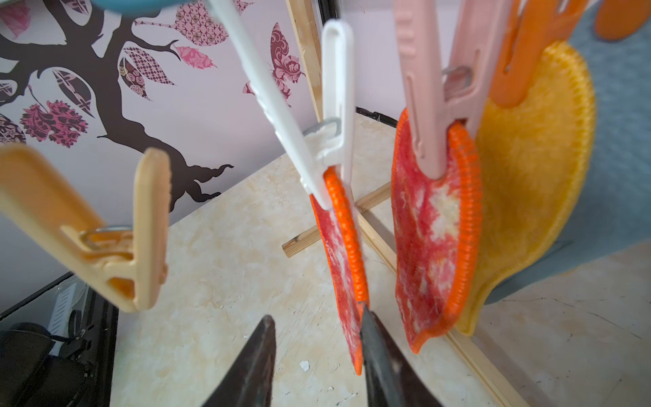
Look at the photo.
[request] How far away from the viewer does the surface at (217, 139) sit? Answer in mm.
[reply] 605 millimeters
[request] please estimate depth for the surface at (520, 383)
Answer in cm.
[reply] 23.1 centimeters
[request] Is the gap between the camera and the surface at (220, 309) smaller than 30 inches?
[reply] yes
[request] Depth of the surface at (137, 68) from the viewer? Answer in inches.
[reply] 18.2 inches
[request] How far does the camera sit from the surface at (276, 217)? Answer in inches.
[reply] 19.1 inches
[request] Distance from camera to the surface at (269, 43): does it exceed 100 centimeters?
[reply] no
